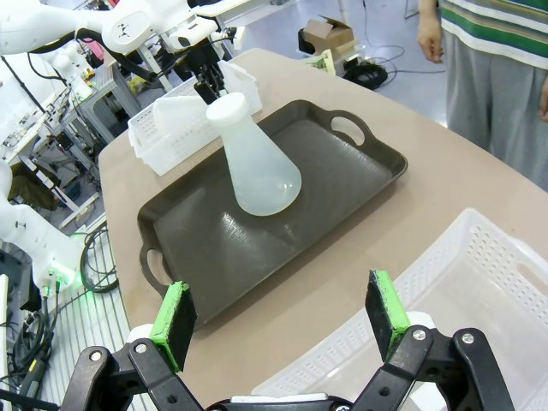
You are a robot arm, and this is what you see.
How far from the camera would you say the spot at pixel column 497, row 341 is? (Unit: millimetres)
251 mm.
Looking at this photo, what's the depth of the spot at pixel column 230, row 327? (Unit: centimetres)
Approximately 37.5 cm.
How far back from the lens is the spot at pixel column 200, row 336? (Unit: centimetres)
The spot at pixel column 200, row 336 sits about 38.1 cm away.
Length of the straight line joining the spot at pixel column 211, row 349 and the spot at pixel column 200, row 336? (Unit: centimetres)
Close to 2.7 cm.
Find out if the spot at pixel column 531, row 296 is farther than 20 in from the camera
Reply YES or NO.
NO.
